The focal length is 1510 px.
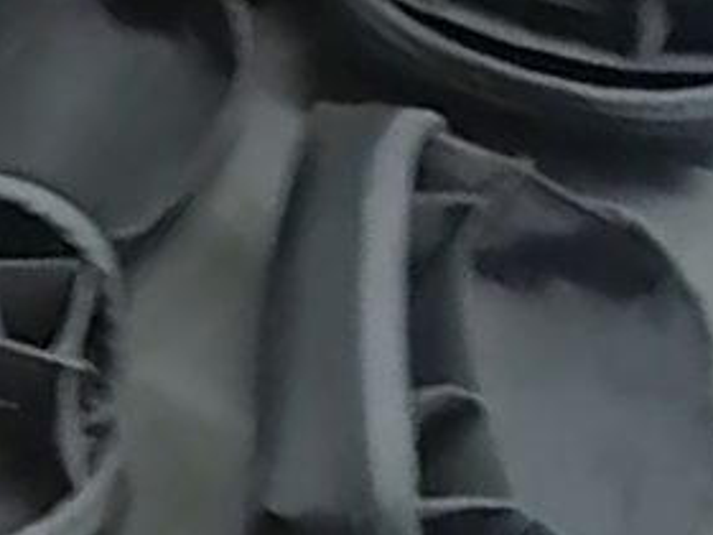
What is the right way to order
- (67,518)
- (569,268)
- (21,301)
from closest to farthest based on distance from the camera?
(67,518)
(21,301)
(569,268)

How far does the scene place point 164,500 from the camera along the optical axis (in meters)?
0.494

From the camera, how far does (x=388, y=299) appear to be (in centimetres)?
44.0

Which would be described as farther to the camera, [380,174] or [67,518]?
[380,174]

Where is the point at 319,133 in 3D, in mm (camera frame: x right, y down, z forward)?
(-13, -45, 507)

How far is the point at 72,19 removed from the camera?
61.2cm

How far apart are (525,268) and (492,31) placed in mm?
95

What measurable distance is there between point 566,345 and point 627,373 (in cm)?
2.7

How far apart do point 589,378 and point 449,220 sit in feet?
0.280

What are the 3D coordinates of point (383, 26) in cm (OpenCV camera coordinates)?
(1.0, -9.1, 57.6)

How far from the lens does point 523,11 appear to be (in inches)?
24.04

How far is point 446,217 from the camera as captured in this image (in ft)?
1.640

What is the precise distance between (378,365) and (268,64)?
0.237 m

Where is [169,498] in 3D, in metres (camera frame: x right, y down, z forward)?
(-0.062, 0.077, 0.495)

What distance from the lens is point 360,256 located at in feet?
1.479

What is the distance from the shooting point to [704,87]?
588 mm

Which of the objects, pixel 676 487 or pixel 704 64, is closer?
pixel 676 487

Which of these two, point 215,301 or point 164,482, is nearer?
point 164,482

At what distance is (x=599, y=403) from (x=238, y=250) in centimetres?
15.3

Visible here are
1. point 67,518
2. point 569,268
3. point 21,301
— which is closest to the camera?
point 67,518

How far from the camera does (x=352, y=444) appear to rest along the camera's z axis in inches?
16.35

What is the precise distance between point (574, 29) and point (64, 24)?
0.666ft

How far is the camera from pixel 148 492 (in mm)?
492
